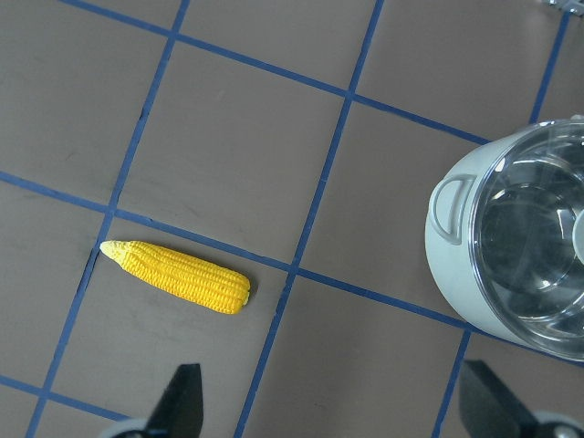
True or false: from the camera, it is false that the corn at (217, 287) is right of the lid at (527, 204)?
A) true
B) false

A

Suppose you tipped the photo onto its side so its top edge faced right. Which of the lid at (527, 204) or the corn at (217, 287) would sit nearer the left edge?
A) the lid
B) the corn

B

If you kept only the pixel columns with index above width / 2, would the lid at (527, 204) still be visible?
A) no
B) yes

B

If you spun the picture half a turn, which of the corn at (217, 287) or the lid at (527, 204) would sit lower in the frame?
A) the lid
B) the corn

A

